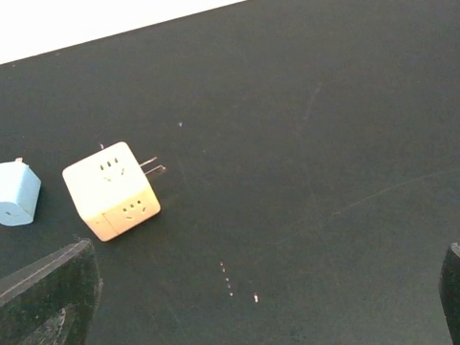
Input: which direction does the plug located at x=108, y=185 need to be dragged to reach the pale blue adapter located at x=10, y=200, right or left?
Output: Left
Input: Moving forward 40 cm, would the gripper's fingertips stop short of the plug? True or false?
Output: False
